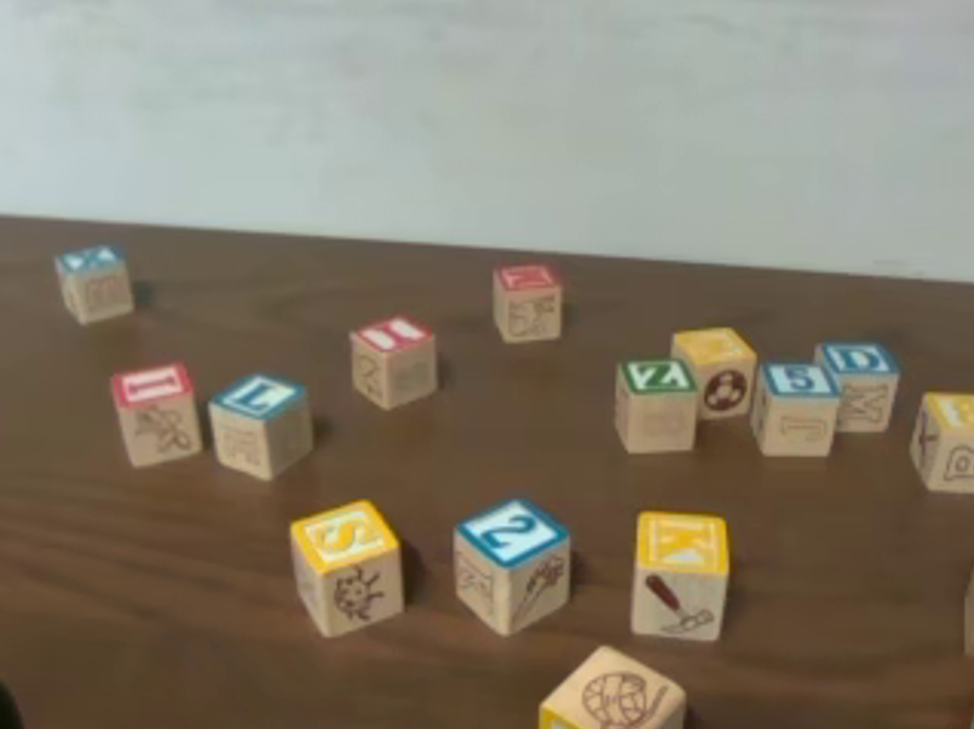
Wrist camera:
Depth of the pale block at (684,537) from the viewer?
Somewhere near 335 mm.
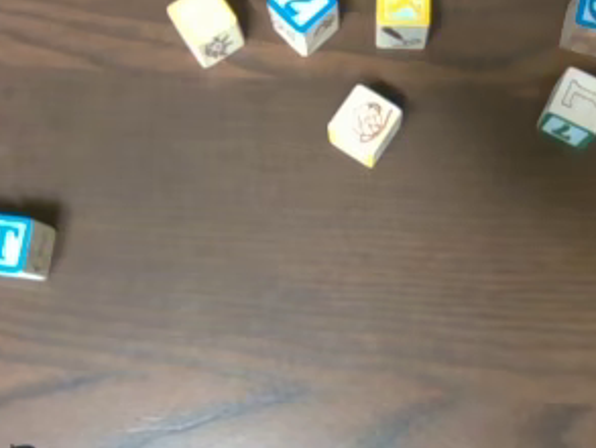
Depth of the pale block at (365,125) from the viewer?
Somewhere near 362 mm.
